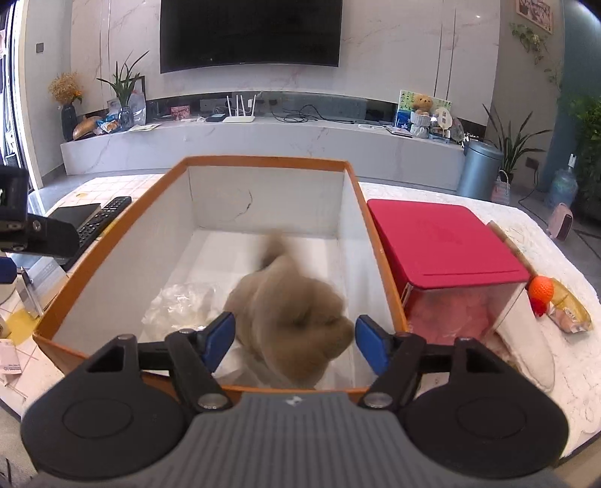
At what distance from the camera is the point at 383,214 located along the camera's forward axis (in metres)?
0.225

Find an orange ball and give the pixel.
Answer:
[541,289]

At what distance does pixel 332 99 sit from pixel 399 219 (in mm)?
1745

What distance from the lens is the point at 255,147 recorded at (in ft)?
5.383

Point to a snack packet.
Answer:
[571,311]

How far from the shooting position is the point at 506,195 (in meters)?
1.509

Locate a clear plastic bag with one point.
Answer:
(180, 305)

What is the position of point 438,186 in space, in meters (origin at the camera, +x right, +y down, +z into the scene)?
(0.953, -0.442, 1.670)

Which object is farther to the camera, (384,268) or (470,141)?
(470,141)

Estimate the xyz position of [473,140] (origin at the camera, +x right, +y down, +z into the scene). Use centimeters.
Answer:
(112.4, -71.2, 142.0)

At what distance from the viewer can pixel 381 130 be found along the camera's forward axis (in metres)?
1.609

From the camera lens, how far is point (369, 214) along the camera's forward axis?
0.225 metres

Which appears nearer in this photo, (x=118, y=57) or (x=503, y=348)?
(x=503, y=348)

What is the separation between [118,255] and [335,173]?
258 millimetres

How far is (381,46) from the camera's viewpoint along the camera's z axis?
4.525ft

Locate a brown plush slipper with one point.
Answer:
(289,315)

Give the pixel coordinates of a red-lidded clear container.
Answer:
(443, 240)

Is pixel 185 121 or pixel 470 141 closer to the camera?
pixel 470 141

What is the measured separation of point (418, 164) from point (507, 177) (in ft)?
2.308

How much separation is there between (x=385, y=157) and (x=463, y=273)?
64.03 inches

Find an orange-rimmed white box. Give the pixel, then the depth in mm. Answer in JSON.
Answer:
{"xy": [263, 162], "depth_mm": 334}

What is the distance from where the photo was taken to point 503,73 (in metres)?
1.306

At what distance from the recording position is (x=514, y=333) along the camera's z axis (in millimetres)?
205
